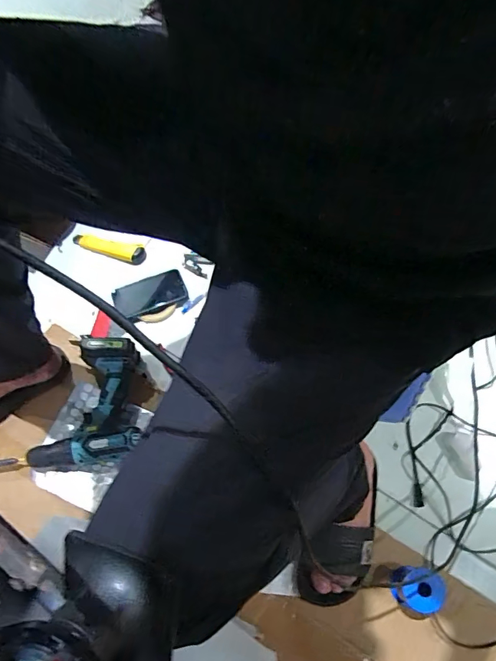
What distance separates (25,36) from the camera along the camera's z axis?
39.5cm

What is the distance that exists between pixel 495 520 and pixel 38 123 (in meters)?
0.84

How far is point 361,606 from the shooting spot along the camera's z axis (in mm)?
652

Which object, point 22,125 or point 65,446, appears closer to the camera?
point 22,125

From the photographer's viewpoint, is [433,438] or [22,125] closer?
[22,125]

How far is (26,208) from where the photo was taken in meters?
0.40

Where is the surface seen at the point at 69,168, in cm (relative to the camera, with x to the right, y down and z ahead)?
(-15.6, -13.0, 42.2)

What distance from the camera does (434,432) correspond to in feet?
2.57

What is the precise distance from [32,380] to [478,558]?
2.746ft

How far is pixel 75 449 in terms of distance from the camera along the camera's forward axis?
2.321 feet

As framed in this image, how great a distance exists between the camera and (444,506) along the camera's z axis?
711 mm

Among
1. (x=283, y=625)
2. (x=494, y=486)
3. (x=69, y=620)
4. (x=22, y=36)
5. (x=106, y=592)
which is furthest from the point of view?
(x=494, y=486)

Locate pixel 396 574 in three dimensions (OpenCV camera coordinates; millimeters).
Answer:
(247, 408, 654)

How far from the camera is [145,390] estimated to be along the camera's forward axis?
2.687 feet

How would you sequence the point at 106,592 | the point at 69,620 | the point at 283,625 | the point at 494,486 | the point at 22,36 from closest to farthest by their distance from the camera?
the point at 69,620
the point at 106,592
the point at 22,36
the point at 283,625
the point at 494,486

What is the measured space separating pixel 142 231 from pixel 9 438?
1.793ft

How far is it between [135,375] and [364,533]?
494mm

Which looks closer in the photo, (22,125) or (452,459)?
(22,125)

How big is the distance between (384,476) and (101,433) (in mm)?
505

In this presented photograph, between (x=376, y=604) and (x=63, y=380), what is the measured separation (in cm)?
69.0

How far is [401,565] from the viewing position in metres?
0.67

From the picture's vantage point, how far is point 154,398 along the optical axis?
0.81 m

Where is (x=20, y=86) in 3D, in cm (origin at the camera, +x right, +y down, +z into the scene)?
(-17.7, -17.8, 39.3)
